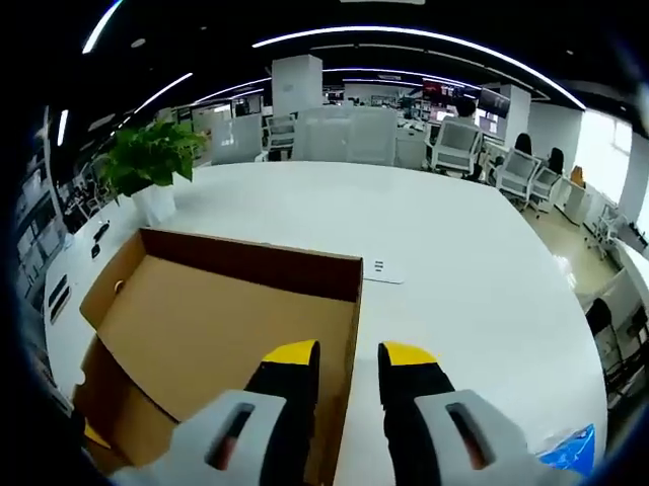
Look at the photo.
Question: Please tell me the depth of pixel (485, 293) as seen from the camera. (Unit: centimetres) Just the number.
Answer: 29.3

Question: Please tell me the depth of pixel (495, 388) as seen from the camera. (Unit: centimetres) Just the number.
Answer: 16.7

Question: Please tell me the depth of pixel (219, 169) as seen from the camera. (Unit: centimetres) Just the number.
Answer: 88.3

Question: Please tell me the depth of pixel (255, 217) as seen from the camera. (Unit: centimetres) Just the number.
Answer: 48.3

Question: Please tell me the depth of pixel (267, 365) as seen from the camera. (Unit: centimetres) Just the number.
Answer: 8.0

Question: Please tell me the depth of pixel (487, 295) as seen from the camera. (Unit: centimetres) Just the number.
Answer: 28.8

